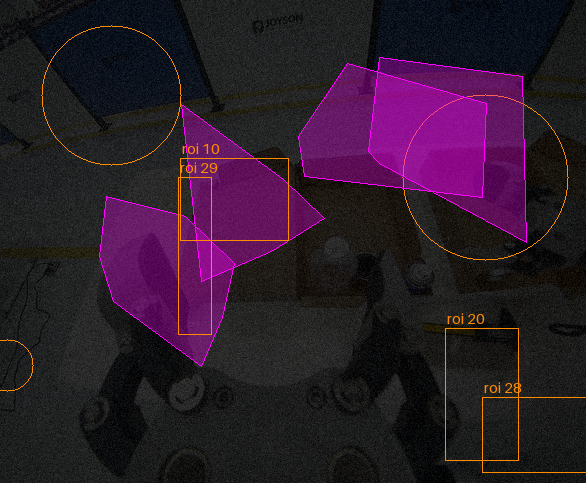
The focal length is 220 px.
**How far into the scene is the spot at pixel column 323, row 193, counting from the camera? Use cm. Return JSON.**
{"estimate_cm": 53.2}

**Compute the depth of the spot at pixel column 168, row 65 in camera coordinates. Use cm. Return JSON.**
{"estimate_cm": 195.8}

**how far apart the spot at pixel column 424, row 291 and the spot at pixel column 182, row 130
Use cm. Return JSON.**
{"estimate_cm": 251.6}

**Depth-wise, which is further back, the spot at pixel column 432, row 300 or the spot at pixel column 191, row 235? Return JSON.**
{"estimate": "spot at pixel column 191, row 235"}

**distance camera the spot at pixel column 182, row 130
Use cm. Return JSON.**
{"estimate_cm": 218.2}

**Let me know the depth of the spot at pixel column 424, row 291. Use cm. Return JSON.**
{"estimate_cm": 34.2}

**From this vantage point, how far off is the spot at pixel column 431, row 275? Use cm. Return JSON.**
{"estimate_cm": 31.2}

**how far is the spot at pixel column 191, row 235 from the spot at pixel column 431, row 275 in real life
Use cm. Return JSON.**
{"estimate_cm": 48.8}

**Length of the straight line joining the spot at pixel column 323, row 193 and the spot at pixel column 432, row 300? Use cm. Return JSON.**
{"estimate_cm": 32.0}

